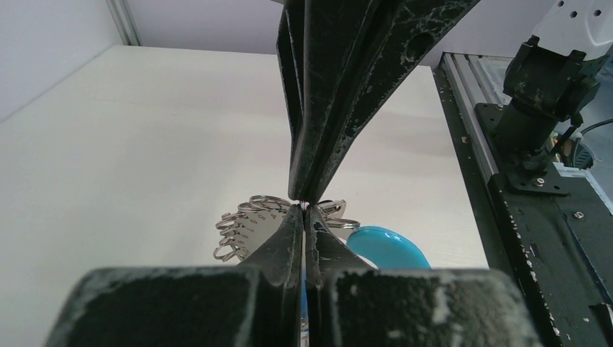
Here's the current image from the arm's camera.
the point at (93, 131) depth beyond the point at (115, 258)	6.0 inches
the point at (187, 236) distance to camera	13.6 inches
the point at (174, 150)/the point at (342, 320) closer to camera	the point at (342, 320)
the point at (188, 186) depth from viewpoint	15.7 inches
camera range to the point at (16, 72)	20.0 inches
